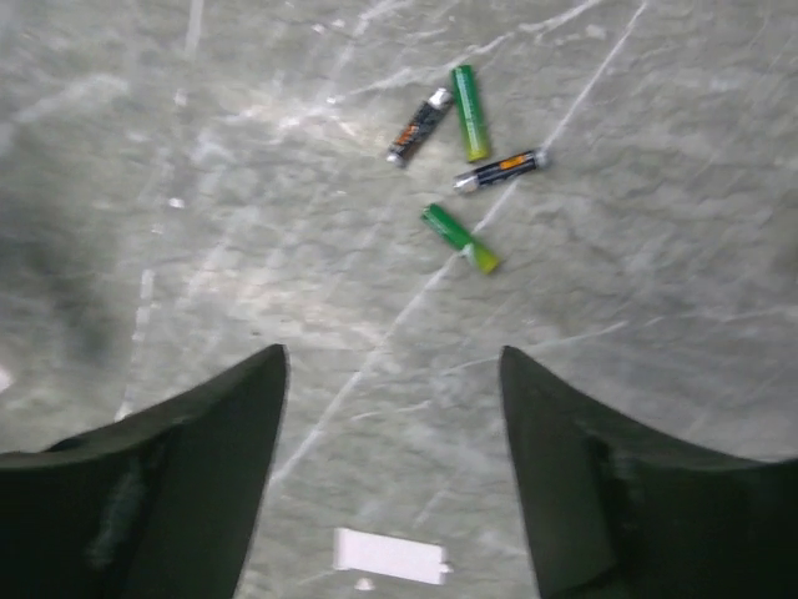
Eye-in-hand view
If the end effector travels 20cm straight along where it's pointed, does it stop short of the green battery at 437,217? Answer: No.
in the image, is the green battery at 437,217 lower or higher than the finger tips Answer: Higher.
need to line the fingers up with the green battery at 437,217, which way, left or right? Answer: Right.
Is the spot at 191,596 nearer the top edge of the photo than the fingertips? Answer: No.
